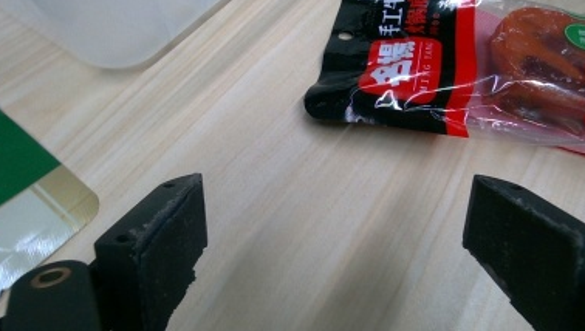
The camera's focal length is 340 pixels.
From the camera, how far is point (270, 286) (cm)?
Approx. 11.9 cm

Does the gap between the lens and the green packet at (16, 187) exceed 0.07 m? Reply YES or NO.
YES

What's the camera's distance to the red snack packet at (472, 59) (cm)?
Approx. 14.5 cm

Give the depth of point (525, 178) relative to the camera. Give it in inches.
Approx. 5.5 in

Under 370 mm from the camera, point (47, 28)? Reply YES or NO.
YES

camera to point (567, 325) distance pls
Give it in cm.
Approx. 6.2 cm

